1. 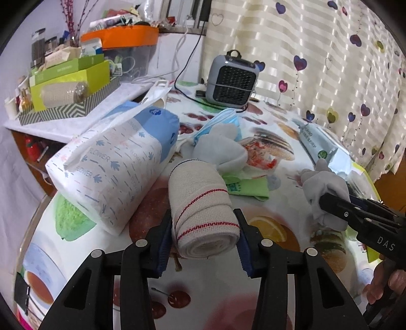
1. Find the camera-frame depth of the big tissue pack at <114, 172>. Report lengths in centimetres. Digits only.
10.1
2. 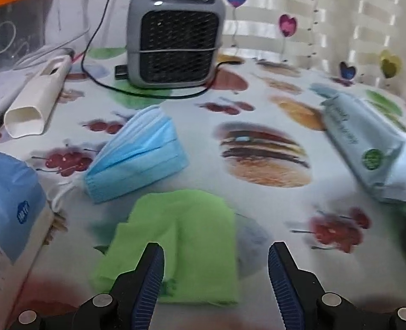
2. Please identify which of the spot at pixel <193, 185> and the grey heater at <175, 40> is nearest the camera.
spot at pixel <193, 185>
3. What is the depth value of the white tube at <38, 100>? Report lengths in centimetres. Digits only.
22.9
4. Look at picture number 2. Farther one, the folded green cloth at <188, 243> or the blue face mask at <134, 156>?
blue face mask
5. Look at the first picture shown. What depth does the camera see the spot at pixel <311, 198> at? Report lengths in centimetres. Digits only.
14.9
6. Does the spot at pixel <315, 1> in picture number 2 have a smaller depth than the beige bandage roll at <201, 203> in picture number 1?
Nope.
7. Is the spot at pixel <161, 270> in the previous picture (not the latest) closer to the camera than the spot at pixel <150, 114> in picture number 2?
Yep.
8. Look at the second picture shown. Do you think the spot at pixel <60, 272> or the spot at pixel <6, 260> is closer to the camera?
spot at pixel <6, 260>
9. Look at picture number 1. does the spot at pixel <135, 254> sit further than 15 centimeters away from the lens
Nope.
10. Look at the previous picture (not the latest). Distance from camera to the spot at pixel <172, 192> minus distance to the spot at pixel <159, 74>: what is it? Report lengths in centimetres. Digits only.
-44.1
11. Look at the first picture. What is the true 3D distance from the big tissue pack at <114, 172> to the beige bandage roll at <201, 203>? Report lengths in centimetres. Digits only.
6.6
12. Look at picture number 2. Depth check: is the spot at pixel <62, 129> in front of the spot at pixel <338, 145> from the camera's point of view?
Yep.
